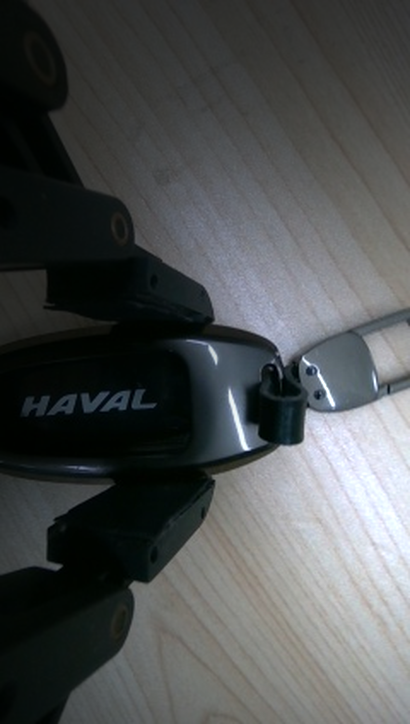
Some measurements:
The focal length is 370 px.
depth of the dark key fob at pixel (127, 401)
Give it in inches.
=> 3.3 in
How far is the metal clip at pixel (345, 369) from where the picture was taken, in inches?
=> 4.1 in
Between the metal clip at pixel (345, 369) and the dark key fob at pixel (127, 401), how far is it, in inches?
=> 2.4 in
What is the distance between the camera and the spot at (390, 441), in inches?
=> 4.2 in
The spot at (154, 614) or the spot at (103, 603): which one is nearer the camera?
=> The spot at (103, 603)
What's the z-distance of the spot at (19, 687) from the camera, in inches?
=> 1.9 in
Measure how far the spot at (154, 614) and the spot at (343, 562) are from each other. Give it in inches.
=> 2.3 in
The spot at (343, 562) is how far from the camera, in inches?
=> 4.2 in
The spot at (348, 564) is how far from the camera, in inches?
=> 4.2 in
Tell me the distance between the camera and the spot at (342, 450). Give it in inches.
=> 4.2 in
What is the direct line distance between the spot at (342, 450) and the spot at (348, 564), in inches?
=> 1.3 in
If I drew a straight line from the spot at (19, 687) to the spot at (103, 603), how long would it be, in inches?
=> 0.6 in
